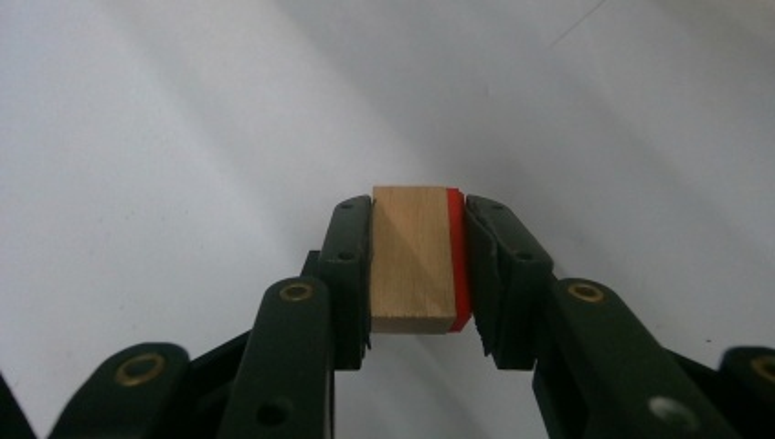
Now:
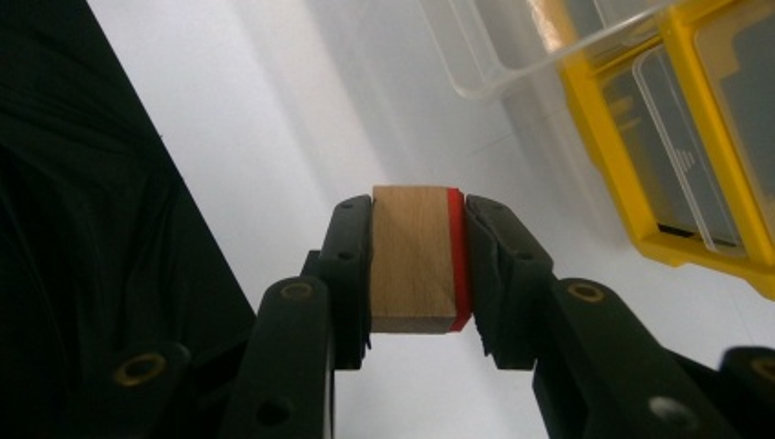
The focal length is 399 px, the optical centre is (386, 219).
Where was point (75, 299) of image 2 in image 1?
out of view
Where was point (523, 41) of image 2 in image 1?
out of view
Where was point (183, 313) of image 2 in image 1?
out of view
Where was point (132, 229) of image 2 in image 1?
out of view
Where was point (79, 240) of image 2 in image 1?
out of view
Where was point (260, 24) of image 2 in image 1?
out of view
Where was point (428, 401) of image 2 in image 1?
out of view
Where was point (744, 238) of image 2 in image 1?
out of view
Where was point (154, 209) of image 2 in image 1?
out of view
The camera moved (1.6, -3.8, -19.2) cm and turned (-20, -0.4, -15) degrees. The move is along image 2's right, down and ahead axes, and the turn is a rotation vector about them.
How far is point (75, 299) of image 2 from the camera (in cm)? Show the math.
Match in image 1: out of view, so can't triangulate
Depth ≈ 36.7 cm
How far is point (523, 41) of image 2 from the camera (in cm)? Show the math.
Match in image 1: out of view, so can't triangulate
Depth ≈ 29.4 cm
